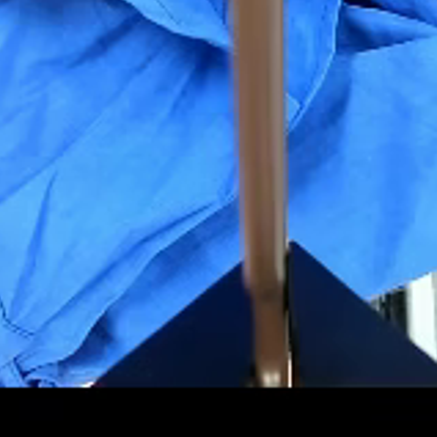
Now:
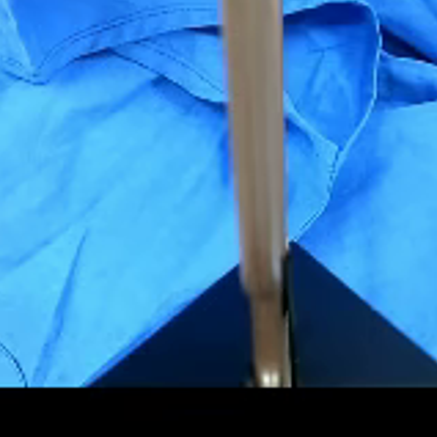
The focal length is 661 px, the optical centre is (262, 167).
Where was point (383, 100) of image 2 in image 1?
[342, 46]
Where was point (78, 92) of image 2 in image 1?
[49, 40]
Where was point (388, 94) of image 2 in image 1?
[347, 41]
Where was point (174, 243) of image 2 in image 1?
[141, 179]
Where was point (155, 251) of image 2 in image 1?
[123, 187]
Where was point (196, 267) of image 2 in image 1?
[162, 202]
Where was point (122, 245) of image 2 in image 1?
[93, 182]
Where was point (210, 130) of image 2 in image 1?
[174, 75]
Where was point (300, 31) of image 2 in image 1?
out of view
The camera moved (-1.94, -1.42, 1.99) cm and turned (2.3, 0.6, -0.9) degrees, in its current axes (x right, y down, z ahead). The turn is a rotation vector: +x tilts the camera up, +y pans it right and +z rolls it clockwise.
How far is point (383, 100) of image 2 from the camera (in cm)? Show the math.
Match in image 1: (342, 46)
Lens distortion: small
With the camera's turn undone = (342, 46) rotated by (-2.3, -0.6, 0.9) degrees = (336, 75)
Shift in x = 336 - 383 = -47 px
Pixels from centre = 336 - 262 = 74 px
Depth = (focal length · move right - pixels from centre · move ahead) / shift = (661 · (-1.94) - 74 · 1.99) / (-47) = (-1282.34 - 147.26) / (-47) = -1429.6 / (-47) = 30.4 cm
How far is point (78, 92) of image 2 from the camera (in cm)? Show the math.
Match in image 1: (49, 40)
Lens distortion: small
With the camera's turn undone = (49, 40) rotated by (-2.3, -0.6, 0.9) degrees = (45, 64)
Shift in x = 45 - 78 = -33 px
Pixels from centre = 45 - 262 = -217 px
Depth = (focal length · move right - pixels from centre · move ahead) / shift = (661 · (-1.94) - (-217) · 1.99) / (-33) = (-1282.34 - (-431.83)) / (-33) = -850.51 / (-33) = 25.8 cm
